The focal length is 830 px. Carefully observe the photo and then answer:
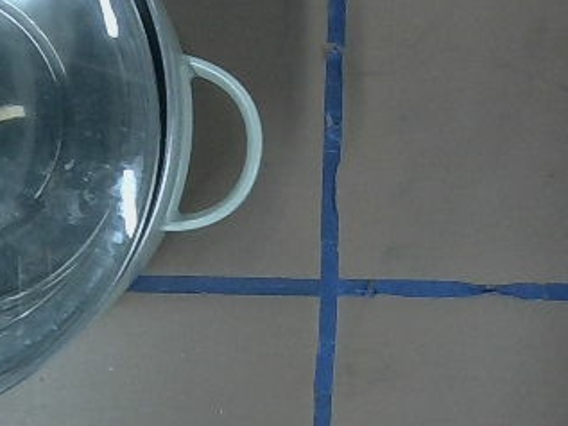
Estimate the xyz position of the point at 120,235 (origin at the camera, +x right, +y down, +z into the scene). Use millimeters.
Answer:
(-66, 9, 332)

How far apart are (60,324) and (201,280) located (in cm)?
14.3

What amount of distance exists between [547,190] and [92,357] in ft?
0.895

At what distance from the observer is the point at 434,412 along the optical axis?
48.2cm

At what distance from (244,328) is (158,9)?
0.202m

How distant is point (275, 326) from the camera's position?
0.470m

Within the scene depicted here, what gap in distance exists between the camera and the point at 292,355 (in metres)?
0.472

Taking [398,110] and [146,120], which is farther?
[398,110]

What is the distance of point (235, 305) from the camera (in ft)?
1.533

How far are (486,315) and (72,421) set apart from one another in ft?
0.799

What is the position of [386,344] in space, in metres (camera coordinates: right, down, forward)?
(0.058, 0.075, 0.477)

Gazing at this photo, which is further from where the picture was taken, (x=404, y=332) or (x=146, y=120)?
(x=404, y=332)

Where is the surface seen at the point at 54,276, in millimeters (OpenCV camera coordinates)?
(-95, 26, 341)

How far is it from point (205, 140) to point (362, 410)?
0.586 feet

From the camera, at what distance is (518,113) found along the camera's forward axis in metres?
0.476

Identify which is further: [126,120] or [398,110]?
[398,110]

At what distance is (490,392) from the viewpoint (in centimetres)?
48.5

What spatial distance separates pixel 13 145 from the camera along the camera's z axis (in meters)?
0.349

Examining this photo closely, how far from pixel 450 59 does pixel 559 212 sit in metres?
0.106

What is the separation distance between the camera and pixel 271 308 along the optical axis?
47.0 cm

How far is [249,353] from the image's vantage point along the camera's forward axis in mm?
470
